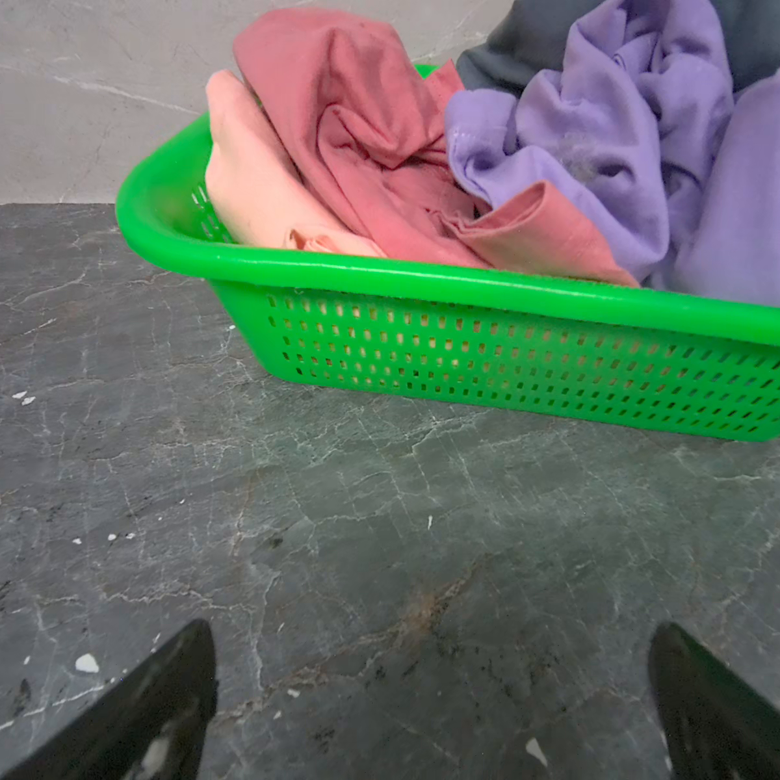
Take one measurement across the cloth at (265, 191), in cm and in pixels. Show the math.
True size ≈ 4.3 cm
Endpoints: (225, 225), (294, 168)
Size in pixels = √((294 - 225)² + (225 - 168)²) = 89 px
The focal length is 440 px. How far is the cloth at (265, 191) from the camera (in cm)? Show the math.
Distance from the camera = focal length × true size / size in pixels = 440 × 4.3 / 89 = 21.3 cm
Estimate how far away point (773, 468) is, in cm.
22.9
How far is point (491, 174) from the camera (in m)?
0.200
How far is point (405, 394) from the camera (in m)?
0.240
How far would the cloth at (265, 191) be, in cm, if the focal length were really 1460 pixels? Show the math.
Distance from the camera = focal length × true size / size in pixels = 1460 × 4.3 / 89 = 70.5 cm
